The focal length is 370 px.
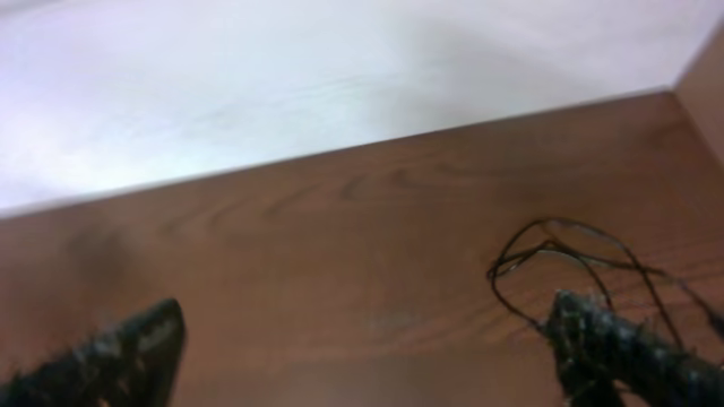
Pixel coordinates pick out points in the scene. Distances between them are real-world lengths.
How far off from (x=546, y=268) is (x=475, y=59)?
308 mm

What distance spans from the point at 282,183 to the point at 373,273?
24.1cm

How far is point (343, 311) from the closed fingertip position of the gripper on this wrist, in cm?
46.1

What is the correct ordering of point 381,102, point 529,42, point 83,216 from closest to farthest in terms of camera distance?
1. point 529,42
2. point 381,102
3. point 83,216

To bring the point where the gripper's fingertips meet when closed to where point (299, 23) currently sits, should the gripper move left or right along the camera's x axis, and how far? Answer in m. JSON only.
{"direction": "left", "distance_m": 0.071}

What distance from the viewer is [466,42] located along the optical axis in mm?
487

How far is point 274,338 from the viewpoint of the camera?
1.772 feet

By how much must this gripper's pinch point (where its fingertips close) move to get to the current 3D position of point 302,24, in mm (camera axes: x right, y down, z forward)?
(-68, -250, 347)

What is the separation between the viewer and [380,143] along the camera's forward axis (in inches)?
26.04

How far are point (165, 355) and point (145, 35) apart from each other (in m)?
0.469

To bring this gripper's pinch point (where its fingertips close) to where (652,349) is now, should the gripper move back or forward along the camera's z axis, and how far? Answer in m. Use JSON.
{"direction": "back", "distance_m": 0.027}

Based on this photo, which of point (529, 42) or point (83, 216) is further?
point (83, 216)

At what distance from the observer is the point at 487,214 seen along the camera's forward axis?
561mm

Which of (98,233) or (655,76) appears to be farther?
(98,233)

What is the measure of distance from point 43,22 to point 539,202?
2.209 ft

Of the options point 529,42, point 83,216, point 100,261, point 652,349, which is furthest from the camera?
point 83,216

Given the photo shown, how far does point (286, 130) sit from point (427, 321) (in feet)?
1.205

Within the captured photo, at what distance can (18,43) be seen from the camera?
42.7 cm

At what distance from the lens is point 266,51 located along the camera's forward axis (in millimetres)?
468

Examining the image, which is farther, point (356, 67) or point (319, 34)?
point (356, 67)

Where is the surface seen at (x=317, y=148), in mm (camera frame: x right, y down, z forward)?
(-73, -95, 654)

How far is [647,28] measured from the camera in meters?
0.495

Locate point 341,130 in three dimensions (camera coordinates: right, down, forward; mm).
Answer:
(-29, -120, 618)

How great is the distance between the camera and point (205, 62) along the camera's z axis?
1.557 feet

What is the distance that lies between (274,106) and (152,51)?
0.560ft

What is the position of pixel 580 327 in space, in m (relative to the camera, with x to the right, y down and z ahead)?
(0.052, 0.029, 0.085)

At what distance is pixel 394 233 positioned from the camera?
0.577 meters
